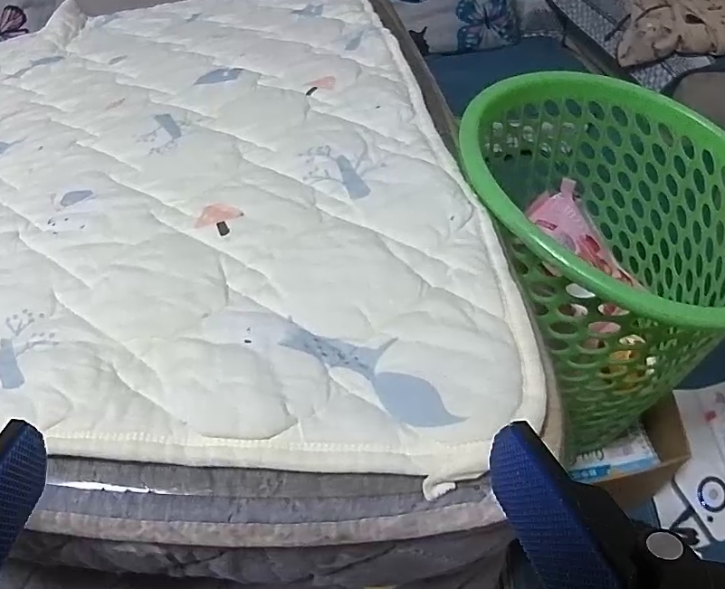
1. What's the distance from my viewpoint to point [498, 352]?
24.7 cm
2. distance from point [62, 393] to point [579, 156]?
45.6 cm
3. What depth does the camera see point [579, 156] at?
47.8 cm
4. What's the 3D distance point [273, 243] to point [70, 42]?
51.7 cm
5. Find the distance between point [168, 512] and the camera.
20.6 cm
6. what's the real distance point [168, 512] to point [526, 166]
40.1 cm
